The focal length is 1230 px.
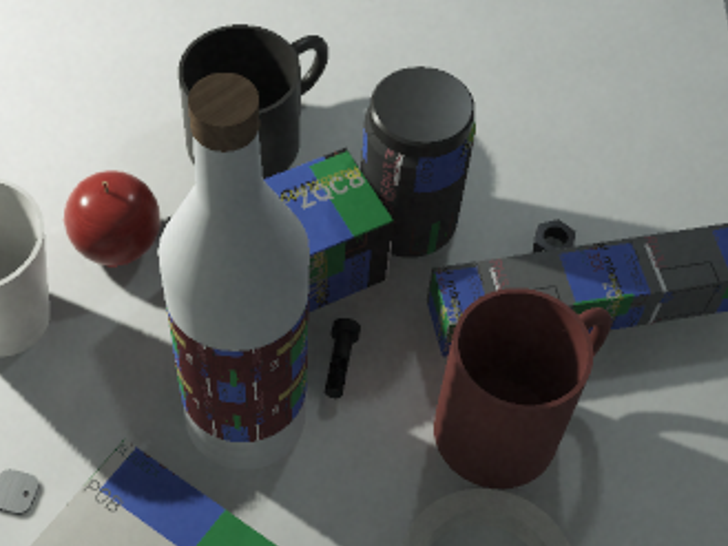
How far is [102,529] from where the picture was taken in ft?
2.358

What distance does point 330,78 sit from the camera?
3.054 feet

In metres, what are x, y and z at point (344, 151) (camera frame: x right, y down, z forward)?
(-0.013, -0.079, 0.805)

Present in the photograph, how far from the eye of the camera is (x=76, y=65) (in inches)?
36.47

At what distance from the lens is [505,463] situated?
725mm

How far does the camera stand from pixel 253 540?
72.0 centimetres

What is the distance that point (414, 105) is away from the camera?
759mm

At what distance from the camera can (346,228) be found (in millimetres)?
772

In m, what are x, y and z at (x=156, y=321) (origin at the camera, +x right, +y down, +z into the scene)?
(-0.138, 0.032, 0.809)

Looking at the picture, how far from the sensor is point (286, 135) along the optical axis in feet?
2.788

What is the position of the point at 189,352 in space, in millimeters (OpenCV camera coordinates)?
(-93, 42, 648)

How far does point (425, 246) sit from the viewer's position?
831 mm
